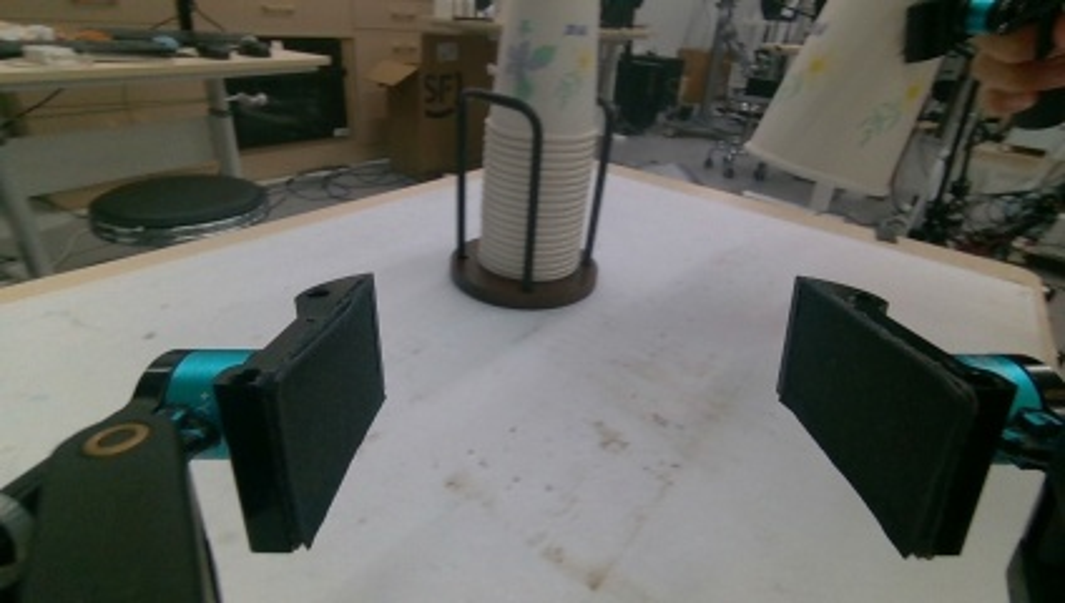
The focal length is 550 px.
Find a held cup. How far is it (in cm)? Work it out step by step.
Location: (842, 99)
Opposite edges: (793, 66), (909, 130)
Apparent size = √((909 − 793)² + (130 − 66)²) = 132 px
Actual size ≈ 5.9 cm
Depth = focal length × actual size / apparent size = 550 × 5.9 / 132 = 24.6 cm
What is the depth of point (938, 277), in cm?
46.9
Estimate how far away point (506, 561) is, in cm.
19.3
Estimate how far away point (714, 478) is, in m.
0.236
